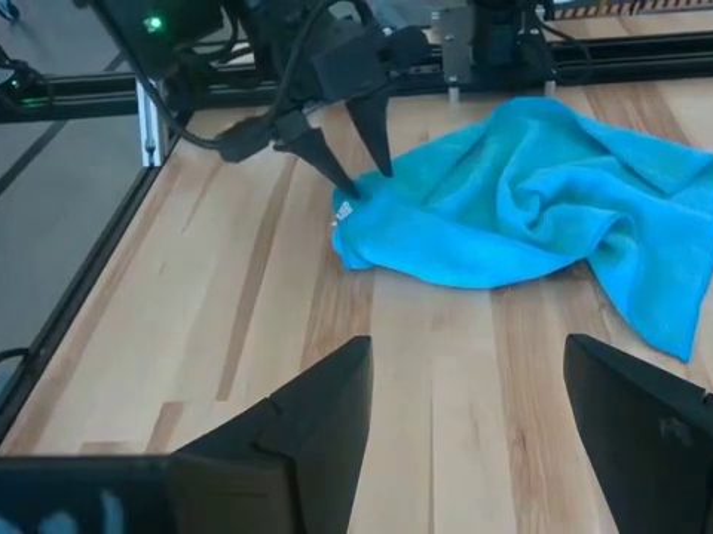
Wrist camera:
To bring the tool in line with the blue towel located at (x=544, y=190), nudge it right.
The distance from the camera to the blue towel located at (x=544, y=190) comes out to 0.394 m.
